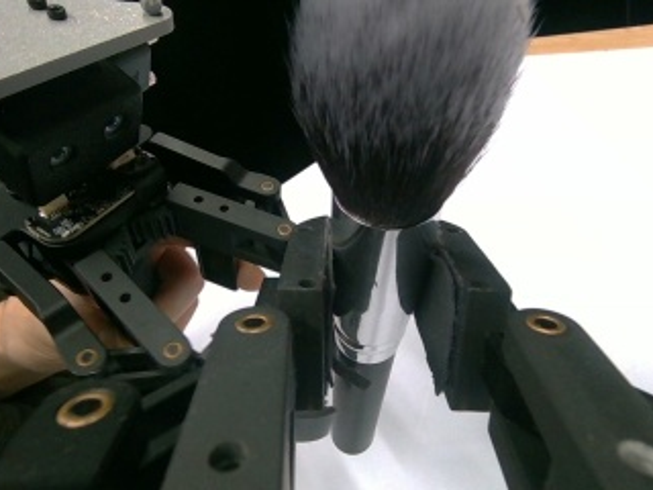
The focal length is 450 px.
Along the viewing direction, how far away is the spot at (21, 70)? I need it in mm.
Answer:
around 116 millimeters
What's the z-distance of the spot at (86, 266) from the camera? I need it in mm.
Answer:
around 133 millimeters
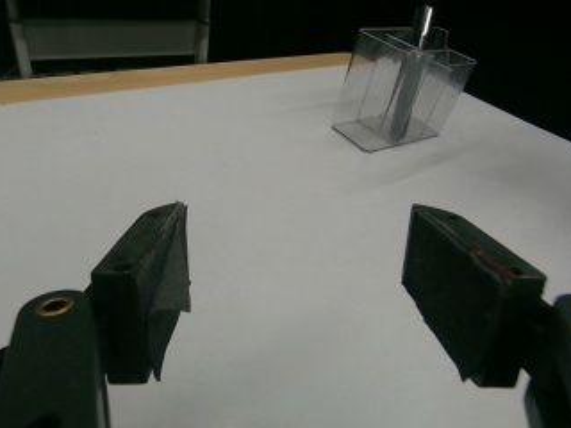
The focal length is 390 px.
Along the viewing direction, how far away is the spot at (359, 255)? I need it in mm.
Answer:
around 276 millimeters
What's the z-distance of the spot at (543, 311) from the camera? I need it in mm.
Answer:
around 71 millimeters
